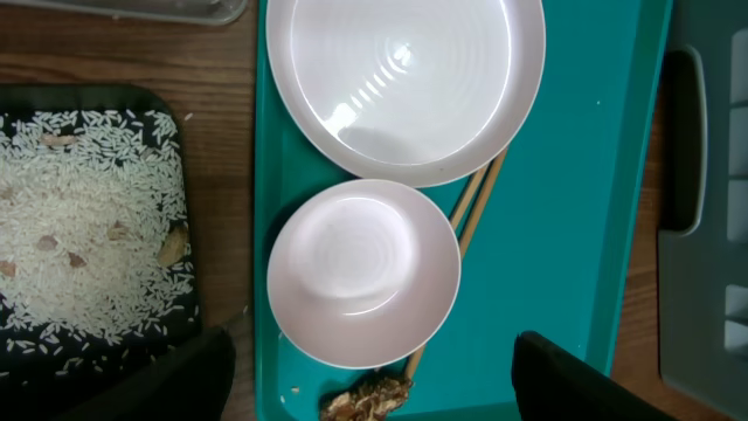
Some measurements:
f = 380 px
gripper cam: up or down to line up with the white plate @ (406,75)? up
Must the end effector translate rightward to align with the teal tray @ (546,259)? Yes
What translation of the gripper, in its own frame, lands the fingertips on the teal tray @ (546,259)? Right: 14.3 centimeters / down: 10.2 centimeters / forward: 19.5 centimeters
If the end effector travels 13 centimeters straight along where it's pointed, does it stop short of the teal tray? Yes
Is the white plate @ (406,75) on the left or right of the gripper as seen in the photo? right
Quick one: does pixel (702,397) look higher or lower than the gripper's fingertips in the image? Lower
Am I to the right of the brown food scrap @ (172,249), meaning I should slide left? Yes
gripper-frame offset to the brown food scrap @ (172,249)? Left: 12.9 centimeters / down: 5.6 centimeters / forward: 13.6 centimeters
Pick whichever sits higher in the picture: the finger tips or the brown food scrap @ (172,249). The brown food scrap @ (172,249)
